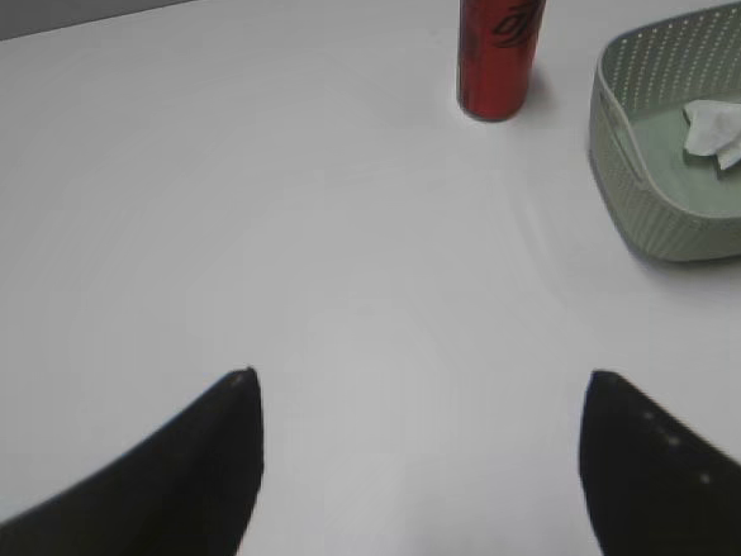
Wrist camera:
Looking down the gripper's axis, how far ahead of the tips is the basket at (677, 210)? A rough figure will do. Don't use digits. Nine inches
Relative to the gripper, how far over to the left or right is the basket? A rough figure will do. Don't use digits. Six inches right
